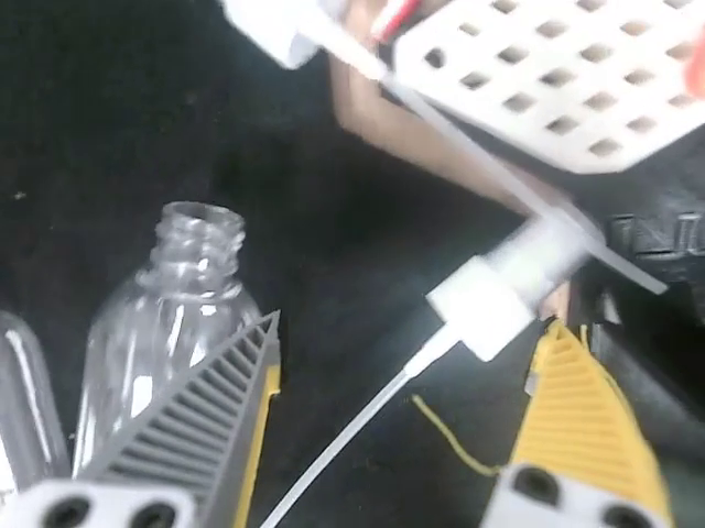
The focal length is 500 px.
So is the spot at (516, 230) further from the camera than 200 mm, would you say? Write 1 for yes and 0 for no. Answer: 0
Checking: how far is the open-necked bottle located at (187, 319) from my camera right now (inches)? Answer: Approx. 4.9 in
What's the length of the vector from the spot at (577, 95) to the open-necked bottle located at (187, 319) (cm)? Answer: Approx. 10.7 cm
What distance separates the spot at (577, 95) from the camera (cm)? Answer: Approx. 11.6 cm
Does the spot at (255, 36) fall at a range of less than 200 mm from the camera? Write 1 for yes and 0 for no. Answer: 1
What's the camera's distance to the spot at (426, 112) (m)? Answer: Approx. 0.131 m
